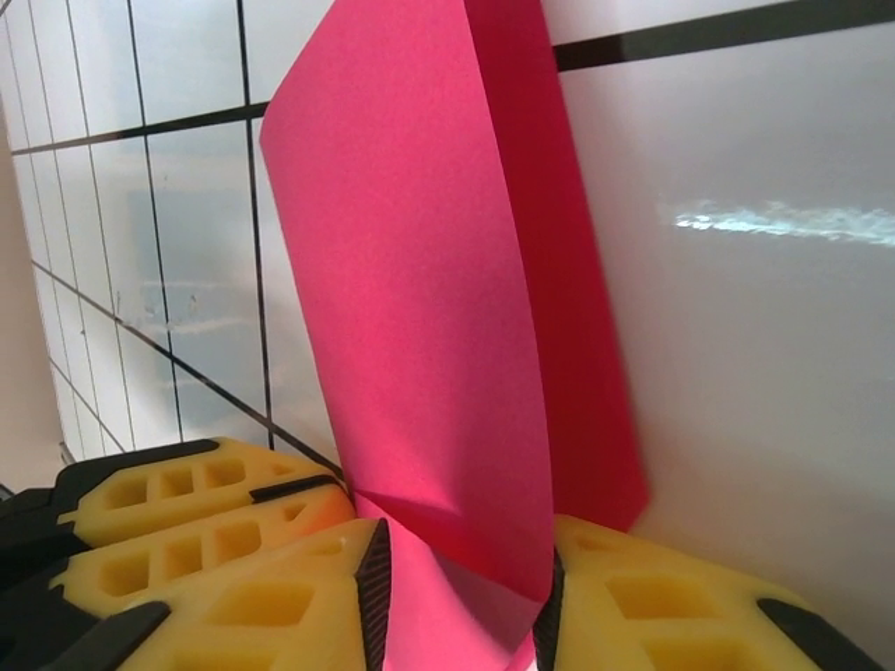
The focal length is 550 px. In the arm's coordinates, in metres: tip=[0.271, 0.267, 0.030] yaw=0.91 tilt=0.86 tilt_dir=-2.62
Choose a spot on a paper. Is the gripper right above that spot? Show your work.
Paper: at (417, 139)
Spot straight below the gripper: (499, 524)
Gap right in the image ≈ -0.017 m
Gap up in the image ≈ 0.069 m
Image right, in the arm's axes = (cos(yaw), sin(yaw)) = (cos(0.91), sin(0.91)) = (0.614, 0.790)
Image up, in the arm's axes = (-sin(yaw), cos(yaw)) = (-0.790, 0.614)
Move = gap right × image right + gap up × image up = -0.017 × (0.614, 0.790) + 0.069 × (-0.790, 0.614) = (-0.065, 0.029) m
Goal = tip + move = (0.271, 0.267) + (-0.065, 0.029) = (0.206, 0.296) m
Distance to move = √((-0.065)² + 0.029²) = 0.071 m
Lined up (within 0.02 m)? 0.071 ≥ 0.02, so no
